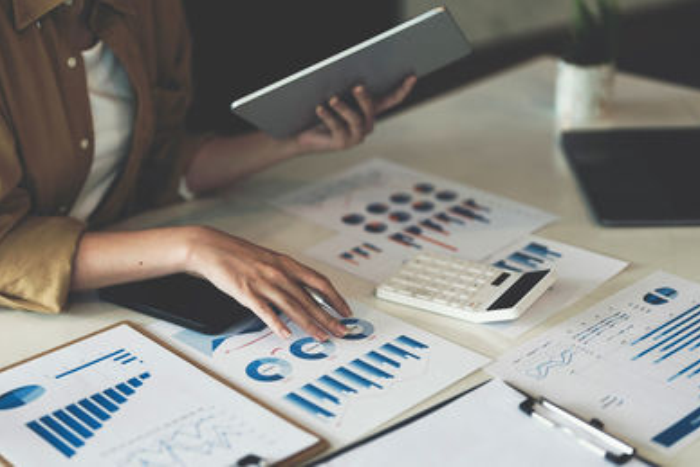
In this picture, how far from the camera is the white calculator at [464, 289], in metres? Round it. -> 1.3 m
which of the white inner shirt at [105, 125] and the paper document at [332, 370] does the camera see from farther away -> the white inner shirt
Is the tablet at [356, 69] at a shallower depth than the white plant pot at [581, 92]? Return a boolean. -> true
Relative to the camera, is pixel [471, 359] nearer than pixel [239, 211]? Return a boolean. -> true
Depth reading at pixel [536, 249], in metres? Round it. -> 1.4 m
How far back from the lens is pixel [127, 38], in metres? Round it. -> 1.5 m
